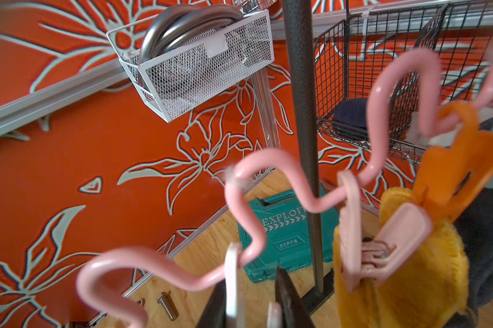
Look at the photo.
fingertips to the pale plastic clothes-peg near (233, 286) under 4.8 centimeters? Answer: Yes
